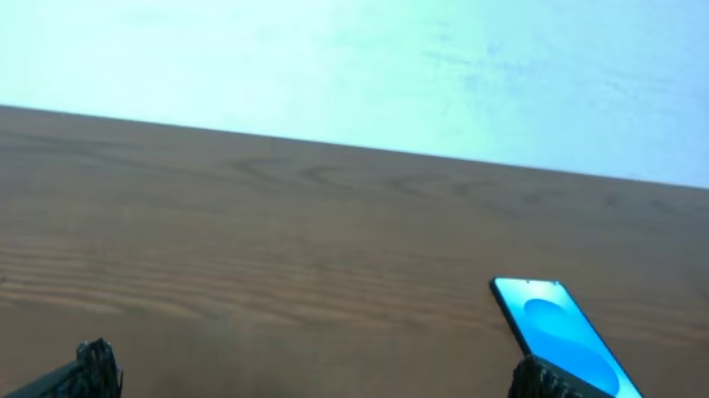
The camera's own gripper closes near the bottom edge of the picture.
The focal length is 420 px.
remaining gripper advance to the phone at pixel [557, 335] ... 8.2 inches
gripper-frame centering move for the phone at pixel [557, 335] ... right 8.1 inches, then down 6.4 inches
